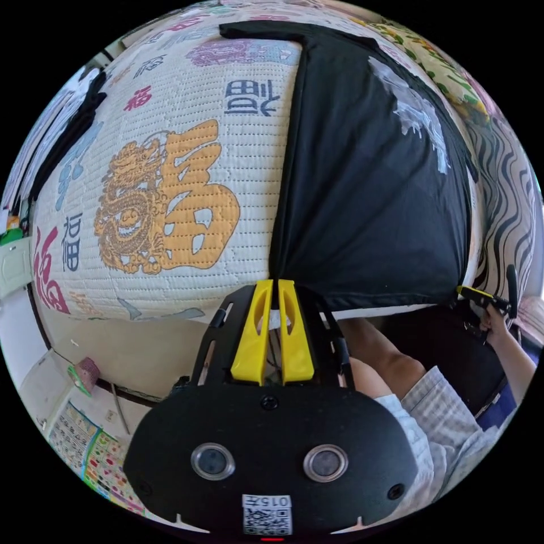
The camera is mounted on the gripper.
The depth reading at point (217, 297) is 16.4 centimetres.
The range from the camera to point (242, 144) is 12.9 centimetres.
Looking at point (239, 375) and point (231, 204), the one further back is point (231, 204).
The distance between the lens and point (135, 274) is 14.0 centimetres.
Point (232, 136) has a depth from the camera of 12.5 centimetres.
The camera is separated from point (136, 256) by 13.6 centimetres.
